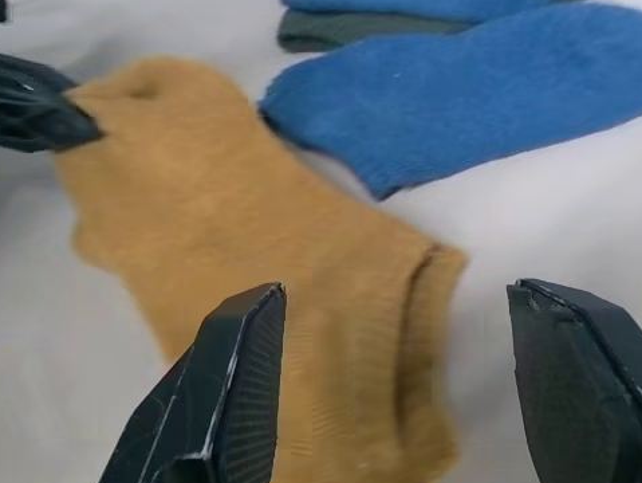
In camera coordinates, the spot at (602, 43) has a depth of 210 mm.
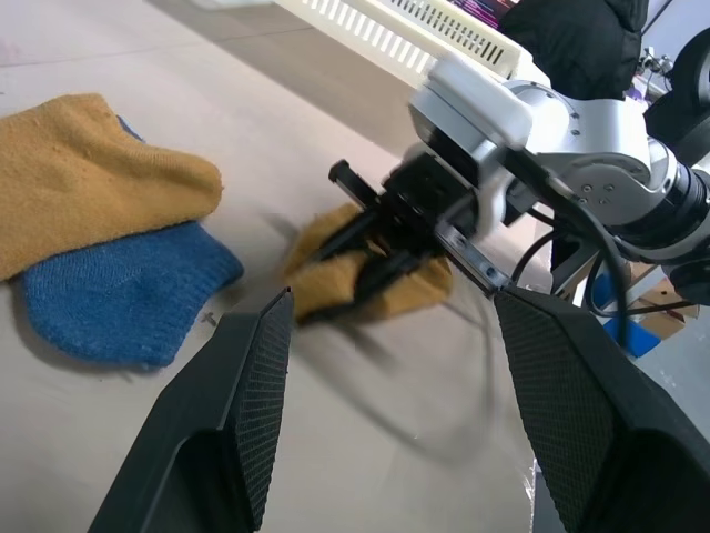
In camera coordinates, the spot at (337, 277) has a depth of 220 mm.
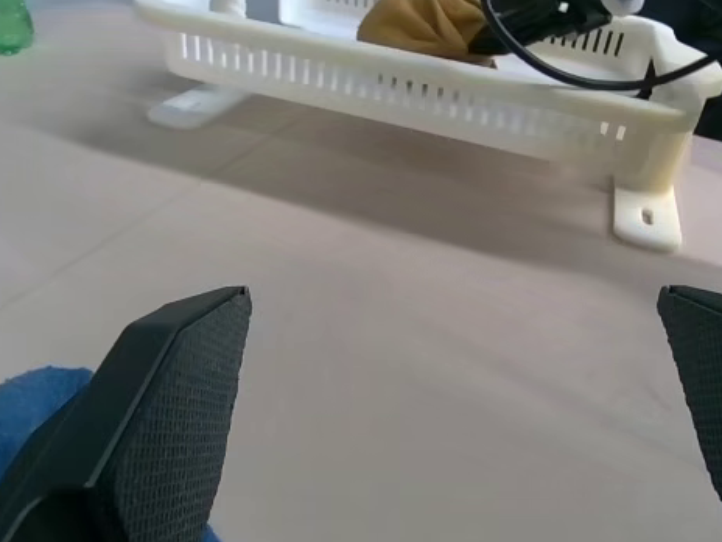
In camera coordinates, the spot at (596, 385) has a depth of 273 mm.
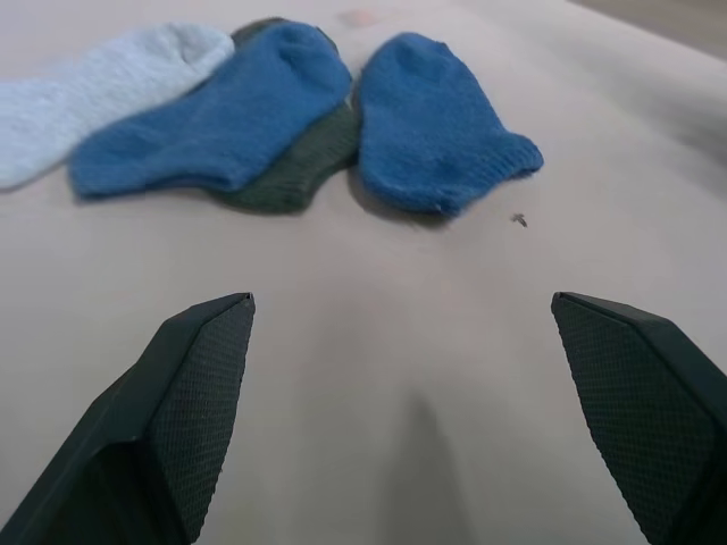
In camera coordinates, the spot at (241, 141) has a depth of 226 mm.
